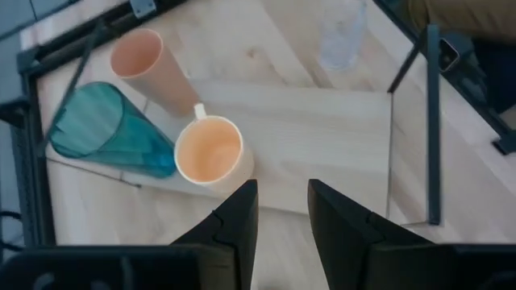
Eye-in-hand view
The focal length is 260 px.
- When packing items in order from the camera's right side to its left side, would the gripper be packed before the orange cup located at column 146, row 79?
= yes
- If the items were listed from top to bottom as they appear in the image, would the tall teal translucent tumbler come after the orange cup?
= yes
